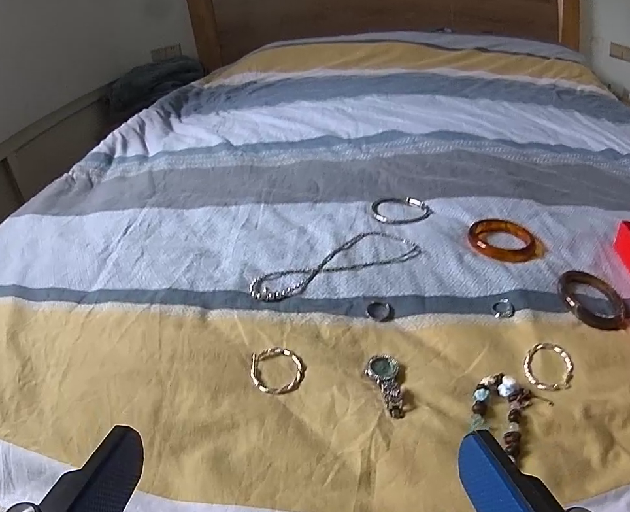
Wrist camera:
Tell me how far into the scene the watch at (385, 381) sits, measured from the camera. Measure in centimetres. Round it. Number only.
27
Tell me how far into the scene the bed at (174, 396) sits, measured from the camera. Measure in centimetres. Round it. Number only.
28
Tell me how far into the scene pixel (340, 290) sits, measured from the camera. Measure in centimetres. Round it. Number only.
36
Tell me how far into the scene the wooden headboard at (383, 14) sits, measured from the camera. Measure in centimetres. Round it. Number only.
158
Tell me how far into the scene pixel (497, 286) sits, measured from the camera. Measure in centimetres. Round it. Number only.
34
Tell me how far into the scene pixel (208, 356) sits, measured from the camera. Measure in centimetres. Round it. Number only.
31
